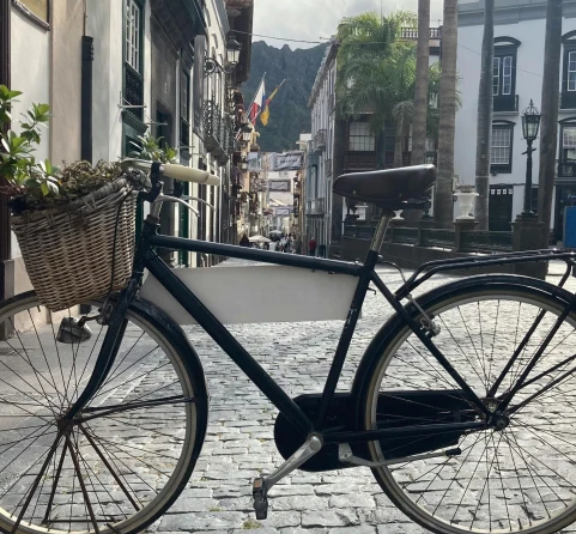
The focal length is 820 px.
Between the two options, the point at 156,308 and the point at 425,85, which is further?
the point at 425,85

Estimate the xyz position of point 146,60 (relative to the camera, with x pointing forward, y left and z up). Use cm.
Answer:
(1574, 270, 395)

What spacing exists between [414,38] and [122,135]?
129 feet

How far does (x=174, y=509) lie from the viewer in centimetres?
325

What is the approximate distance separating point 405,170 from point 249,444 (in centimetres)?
204

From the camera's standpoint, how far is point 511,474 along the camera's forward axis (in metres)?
3.39

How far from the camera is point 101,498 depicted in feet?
10.4

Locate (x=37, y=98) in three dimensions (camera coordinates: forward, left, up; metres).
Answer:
(8.69, 2.65, 1.78)

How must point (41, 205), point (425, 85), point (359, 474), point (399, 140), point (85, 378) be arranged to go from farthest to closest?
point (399, 140)
point (425, 85)
point (359, 474)
point (85, 378)
point (41, 205)

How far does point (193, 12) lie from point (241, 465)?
1638 cm

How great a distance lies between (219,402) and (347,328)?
8.26 feet

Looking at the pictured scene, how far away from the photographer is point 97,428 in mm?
2802

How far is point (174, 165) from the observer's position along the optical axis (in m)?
2.55

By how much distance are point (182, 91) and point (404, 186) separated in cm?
2073

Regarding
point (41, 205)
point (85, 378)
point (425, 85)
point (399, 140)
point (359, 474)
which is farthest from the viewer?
point (399, 140)

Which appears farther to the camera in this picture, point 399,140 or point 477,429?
point 399,140

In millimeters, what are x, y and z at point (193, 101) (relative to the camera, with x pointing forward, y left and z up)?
(25477, 2928, 5129)

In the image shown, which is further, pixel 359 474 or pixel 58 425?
pixel 359 474

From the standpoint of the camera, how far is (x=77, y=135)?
10287 millimetres

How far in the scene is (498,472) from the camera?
133 inches

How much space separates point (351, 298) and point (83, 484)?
1101mm

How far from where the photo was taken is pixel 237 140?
172ft

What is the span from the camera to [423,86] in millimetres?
30705
